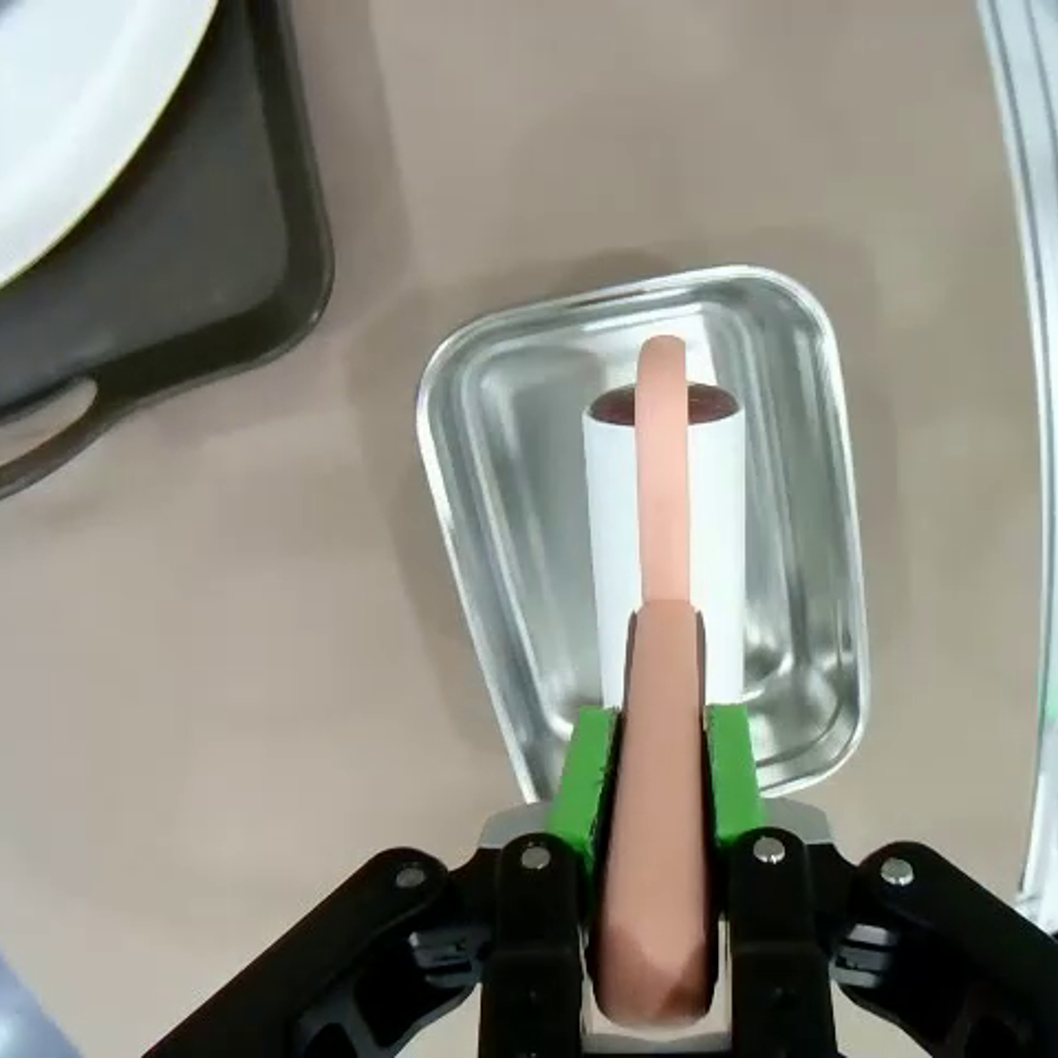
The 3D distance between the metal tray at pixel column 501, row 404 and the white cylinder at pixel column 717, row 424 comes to ten centimetres.
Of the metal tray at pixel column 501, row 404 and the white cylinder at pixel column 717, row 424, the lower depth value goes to the white cylinder.
